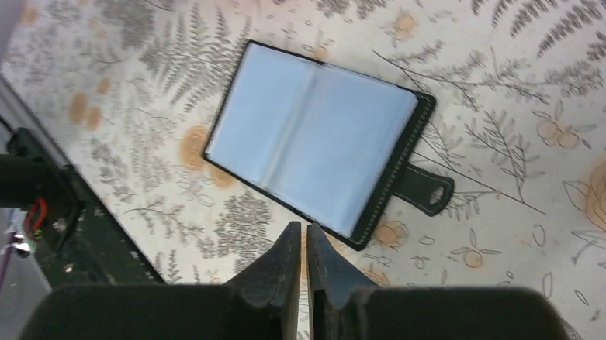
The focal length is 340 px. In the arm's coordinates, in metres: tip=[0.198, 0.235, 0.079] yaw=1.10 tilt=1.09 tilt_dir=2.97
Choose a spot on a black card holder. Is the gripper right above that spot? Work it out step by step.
Black card holder: at (421, 187)
Where the gripper would land: (357, 231)
Gap right in the image ≈ 0.038 m
Gap up in the image ≈ 0.025 m
Image right, in the arm's axes = (cos(yaw), sin(yaw)) = (cos(1.10), sin(1.10)) = (0.454, 0.891)
Image up, in the arm's axes = (-sin(yaw), cos(yaw)) = (-0.891, 0.454)
Move = gap right × image right + gap up × image up = 0.038 × (0.454, 0.891) + 0.025 × (-0.891, 0.454) = (-0.005, 0.045) m
Target = tip + move = (0.198, 0.235) + (-0.005, 0.045) = (0.193, 0.280) m
Distance to move = √((-0.005)² + 0.045²) = 0.045 m
Lined up (within 0.02 m)? 0.045 ≥ 0.02, so no
